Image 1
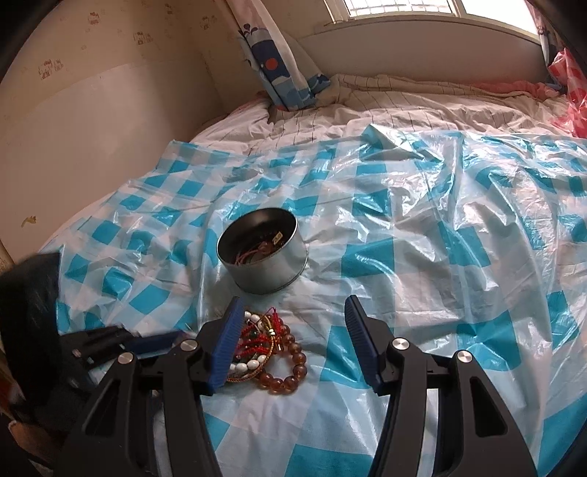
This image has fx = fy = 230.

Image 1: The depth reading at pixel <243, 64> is nine hundred one millimetres.
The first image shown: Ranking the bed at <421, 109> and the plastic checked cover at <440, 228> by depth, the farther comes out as the bed.
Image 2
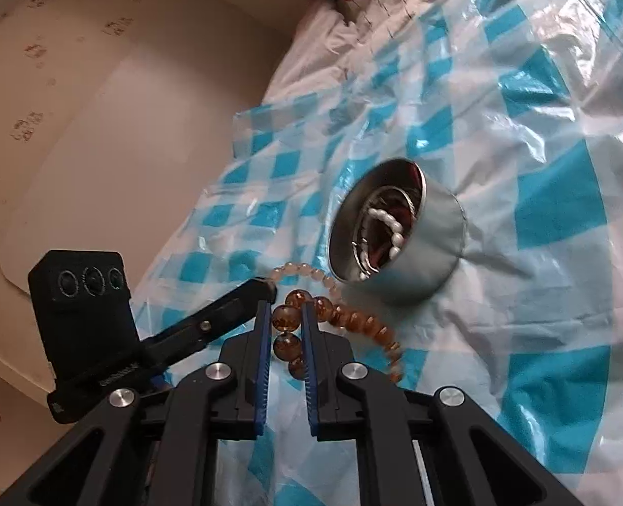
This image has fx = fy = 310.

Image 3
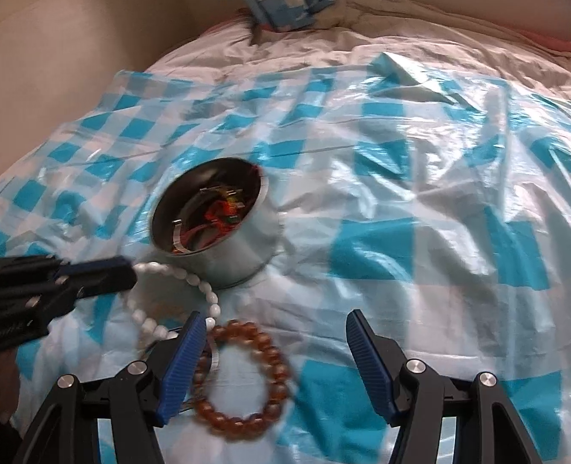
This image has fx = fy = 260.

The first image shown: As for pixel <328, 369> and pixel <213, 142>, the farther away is pixel <213, 142>.
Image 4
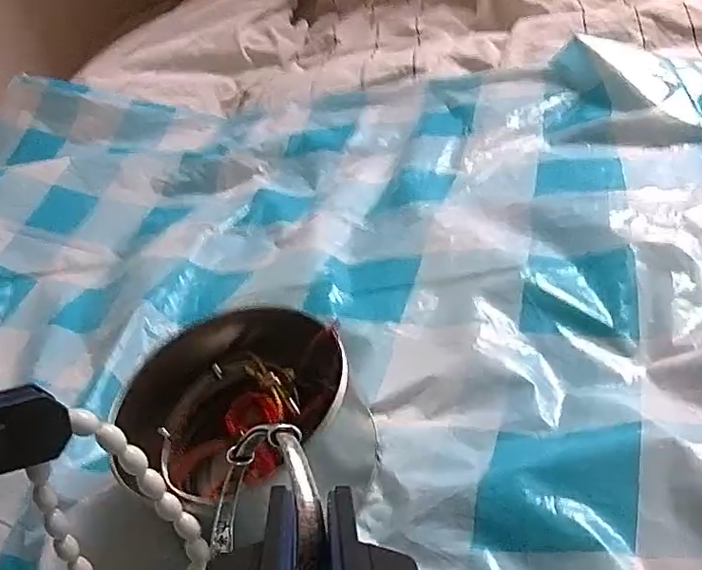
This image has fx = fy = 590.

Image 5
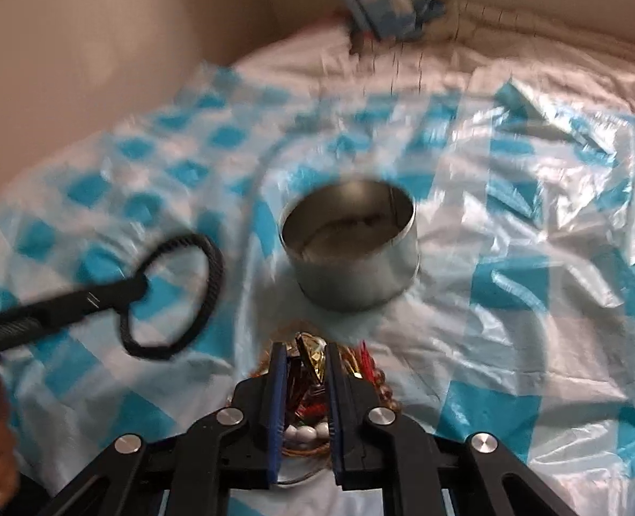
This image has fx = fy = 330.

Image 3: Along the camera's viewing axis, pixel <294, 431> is one hundred ten millimetres out.
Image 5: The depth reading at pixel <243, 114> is five hundred fifty-five millimetres.
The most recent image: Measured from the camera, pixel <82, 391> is two hundred six millimetres away.
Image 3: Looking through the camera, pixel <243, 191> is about two hundred six millimetres away.
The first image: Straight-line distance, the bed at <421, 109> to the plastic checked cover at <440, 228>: five hundred forty-four millimetres.
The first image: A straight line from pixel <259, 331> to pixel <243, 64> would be one thousand two hundred ninety-eight millimetres long.
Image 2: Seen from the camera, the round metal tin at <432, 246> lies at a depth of one hundred eighty-one millimetres.
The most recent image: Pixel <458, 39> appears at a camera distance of seven hundred fifty-six millimetres.
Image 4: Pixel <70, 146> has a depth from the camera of five hundred seventy-one millimetres.
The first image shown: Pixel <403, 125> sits four hundred eighty-one millimetres from the camera.
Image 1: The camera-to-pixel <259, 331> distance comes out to one hundred ninety-four millimetres.
